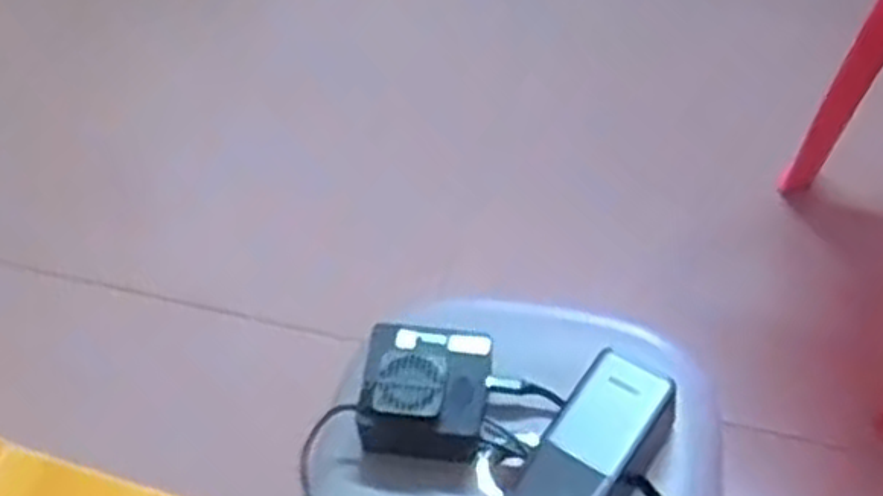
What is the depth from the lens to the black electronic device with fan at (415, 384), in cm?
65.9
